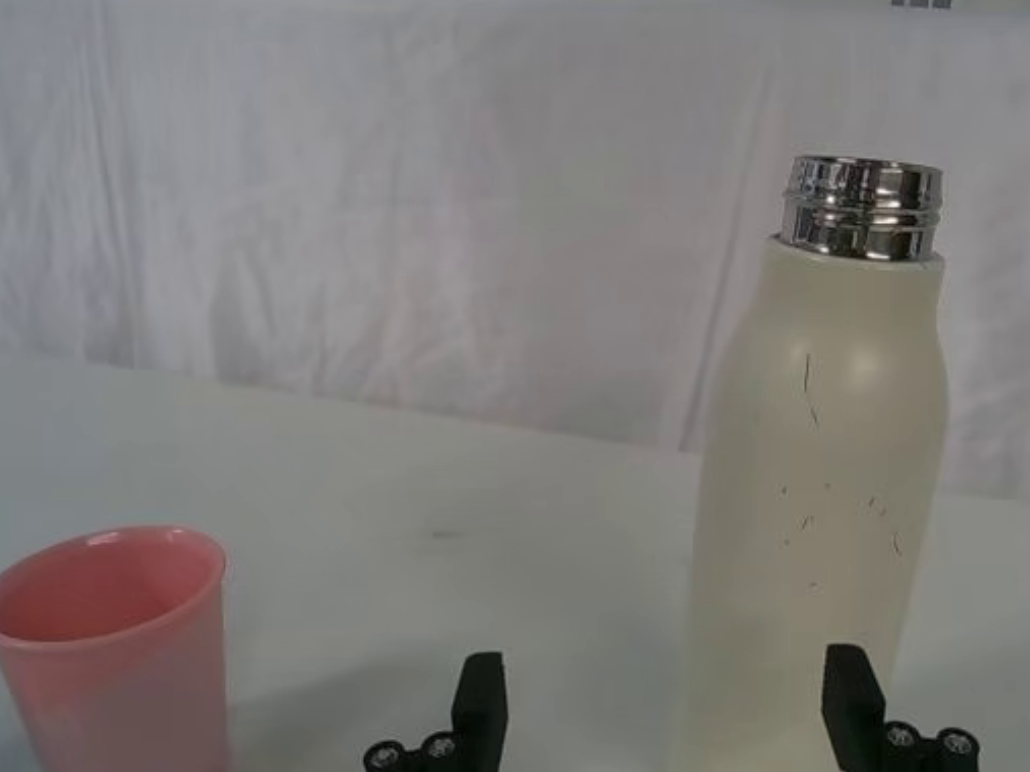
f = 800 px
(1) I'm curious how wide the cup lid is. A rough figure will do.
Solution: roughly 24 millimeters
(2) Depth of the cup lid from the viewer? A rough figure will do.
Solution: roughly 195 millimeters
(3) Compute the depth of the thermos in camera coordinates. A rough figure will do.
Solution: roughly 208 millimeters
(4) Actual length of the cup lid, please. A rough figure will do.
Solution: roughly 37 millimeters
